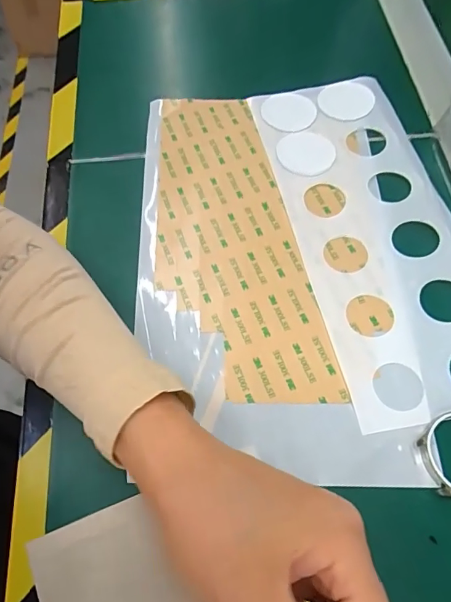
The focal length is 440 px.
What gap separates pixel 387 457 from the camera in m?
0.247

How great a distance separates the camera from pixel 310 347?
276 millimetres

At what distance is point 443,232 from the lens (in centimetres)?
31.7

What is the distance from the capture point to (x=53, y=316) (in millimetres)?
211

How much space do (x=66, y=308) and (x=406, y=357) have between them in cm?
19.8

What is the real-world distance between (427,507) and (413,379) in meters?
0.069

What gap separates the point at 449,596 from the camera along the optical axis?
0.716 ft

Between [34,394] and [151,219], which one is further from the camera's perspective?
[151,219]

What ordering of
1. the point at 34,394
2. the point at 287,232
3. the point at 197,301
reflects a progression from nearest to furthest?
the point at 34,394, the point at 197,301, the point at 287,232

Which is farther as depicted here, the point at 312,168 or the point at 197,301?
the point at 312,168

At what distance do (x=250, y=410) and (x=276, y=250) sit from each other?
0.113 m

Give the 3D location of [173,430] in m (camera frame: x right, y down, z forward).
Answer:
(-0.022, 0.054, 0.177)

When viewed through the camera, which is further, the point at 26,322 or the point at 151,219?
the point at 151,219

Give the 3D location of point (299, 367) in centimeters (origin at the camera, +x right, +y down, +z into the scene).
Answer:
(4.2, 4.2, 27.0)

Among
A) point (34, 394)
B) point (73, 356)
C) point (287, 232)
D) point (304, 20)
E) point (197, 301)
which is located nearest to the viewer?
point (73, 356)

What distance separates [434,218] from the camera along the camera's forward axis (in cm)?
32.2

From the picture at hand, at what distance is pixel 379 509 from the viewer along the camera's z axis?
0.772 feet

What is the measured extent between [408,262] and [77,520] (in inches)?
10.04

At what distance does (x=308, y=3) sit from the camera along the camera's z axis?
490 millimetres

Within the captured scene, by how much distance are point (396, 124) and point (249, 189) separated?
12.9 centimetres

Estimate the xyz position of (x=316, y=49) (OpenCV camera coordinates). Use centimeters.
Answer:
(9.7, -27.6, 52.9)

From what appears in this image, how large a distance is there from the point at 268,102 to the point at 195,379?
0.813ft

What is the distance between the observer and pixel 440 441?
0.250 metres
